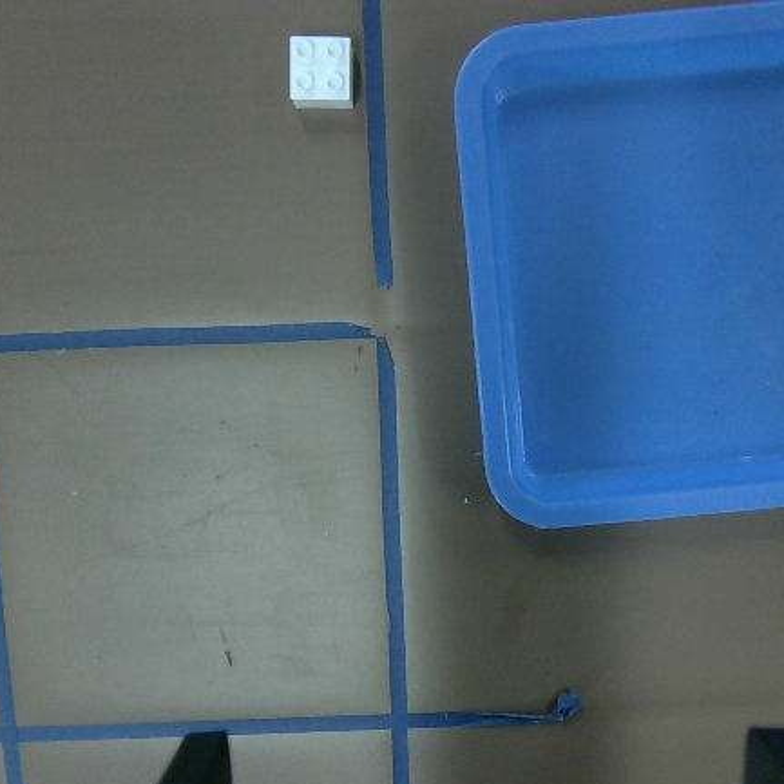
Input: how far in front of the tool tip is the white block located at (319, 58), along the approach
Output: 310 millimetres.
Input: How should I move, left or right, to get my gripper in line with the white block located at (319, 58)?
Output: Left.
